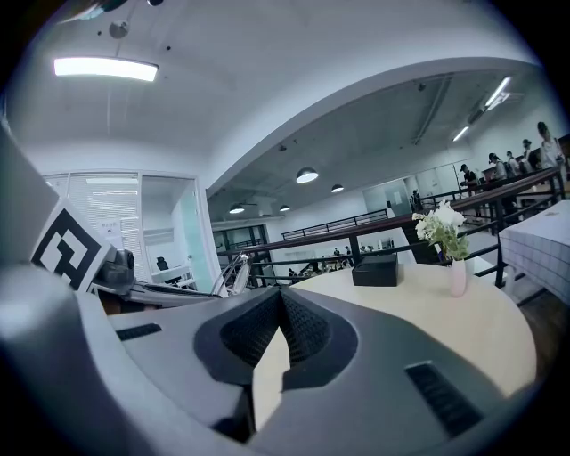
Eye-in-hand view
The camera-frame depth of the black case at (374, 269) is 0.50 metres.
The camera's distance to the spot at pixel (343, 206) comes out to 5.31 metres.
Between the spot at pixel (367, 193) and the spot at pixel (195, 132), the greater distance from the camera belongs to the spot at pixel (367, 193).
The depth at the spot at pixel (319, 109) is 0.99 metres.
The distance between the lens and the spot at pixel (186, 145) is 1.91 metres.
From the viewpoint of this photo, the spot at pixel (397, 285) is 0.42 metres away.
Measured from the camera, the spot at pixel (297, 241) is 1.24 metres away.
